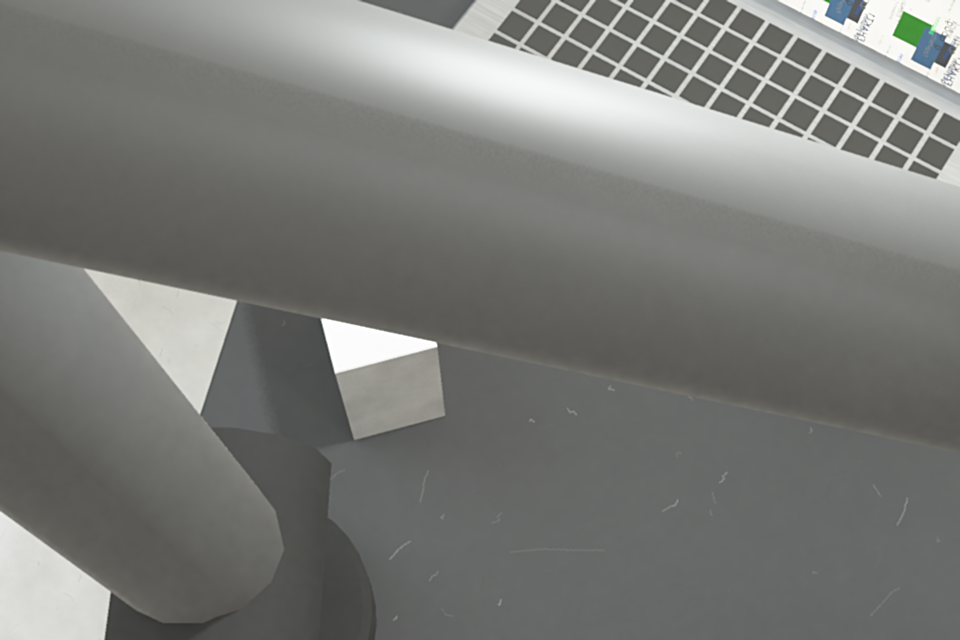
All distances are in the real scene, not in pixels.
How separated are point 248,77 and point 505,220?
6.1cm

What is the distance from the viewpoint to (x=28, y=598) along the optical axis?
1.552 m

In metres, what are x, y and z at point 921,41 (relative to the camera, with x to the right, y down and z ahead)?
(0.250, -0.158, 0.837)

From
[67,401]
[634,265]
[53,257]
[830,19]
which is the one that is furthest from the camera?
[830,19]

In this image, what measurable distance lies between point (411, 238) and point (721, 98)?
0.586 m

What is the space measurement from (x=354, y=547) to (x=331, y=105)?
46.9 centimetres

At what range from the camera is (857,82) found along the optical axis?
0.858 m

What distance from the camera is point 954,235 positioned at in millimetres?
359

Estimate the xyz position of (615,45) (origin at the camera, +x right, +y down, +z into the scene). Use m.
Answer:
(0.080, -0.162, 0.872)

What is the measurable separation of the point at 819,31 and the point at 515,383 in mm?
283

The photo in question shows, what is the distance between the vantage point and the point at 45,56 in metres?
0.266

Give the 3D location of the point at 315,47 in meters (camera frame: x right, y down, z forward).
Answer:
(-0.032, -0.054, 0.291)

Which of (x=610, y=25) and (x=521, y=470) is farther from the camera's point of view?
(x=610, y=25)

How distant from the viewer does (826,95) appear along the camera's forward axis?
33.65 inches

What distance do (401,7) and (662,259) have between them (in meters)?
0.613

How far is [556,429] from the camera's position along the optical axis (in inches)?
30.99

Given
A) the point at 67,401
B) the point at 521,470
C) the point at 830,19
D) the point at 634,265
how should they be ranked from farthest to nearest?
1. the point at 830,19
2. the point at 521,470
3. the point at 67,401
4. the point at 634,265

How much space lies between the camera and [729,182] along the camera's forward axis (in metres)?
0.330

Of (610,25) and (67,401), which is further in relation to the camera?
(610,25)

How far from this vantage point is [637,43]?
873mm

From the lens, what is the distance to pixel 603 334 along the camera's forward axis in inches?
12.98

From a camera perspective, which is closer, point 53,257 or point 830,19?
point 53,257

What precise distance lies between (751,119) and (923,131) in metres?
0.098
